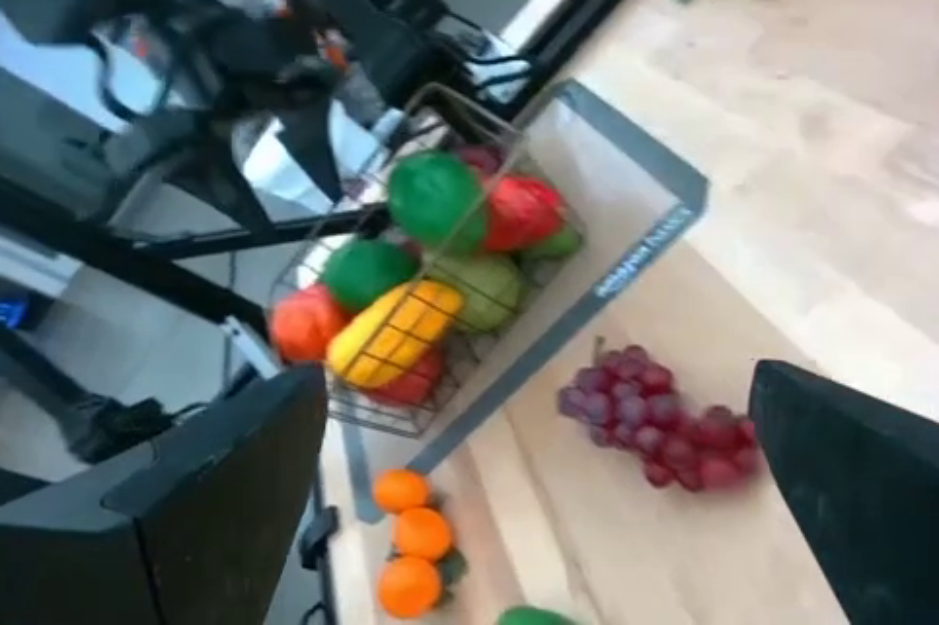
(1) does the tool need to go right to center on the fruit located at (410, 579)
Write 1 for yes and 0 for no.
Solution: 0
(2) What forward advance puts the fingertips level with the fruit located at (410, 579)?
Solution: The fruit located at (410, 579): 23.6cm.
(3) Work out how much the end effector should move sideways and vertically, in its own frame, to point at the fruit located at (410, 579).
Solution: Move the gripper 5.6cm to the left and 29.0cm down.
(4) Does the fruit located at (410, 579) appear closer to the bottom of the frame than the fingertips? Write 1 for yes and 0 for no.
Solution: 1.
